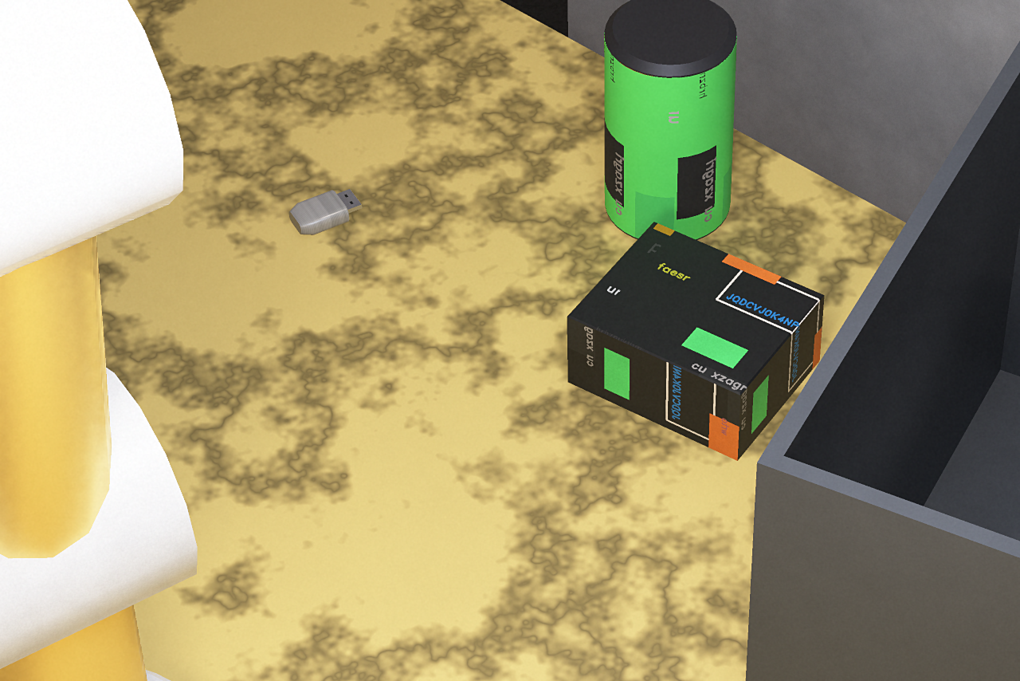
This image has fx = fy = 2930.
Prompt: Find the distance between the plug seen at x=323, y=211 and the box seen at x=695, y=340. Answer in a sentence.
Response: The plug seen at x=323, y=211 and the box seen at x=695, y=340 sit about 0.23 m from each other.

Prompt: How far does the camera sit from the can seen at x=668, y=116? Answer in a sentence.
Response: Looking through the camera, the can seen at x=668, y=116 is about 1.45 m away.

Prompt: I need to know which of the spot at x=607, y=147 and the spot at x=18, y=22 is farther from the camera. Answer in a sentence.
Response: Of the pair the spot at x=607, y=147 and the spot at x=18, y=22, the one farther out is the spot at x=607, y=147.

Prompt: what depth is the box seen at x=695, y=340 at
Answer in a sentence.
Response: Along the camera's viewing axis, the box seen at x=695, y=340 is 1.41 m out.

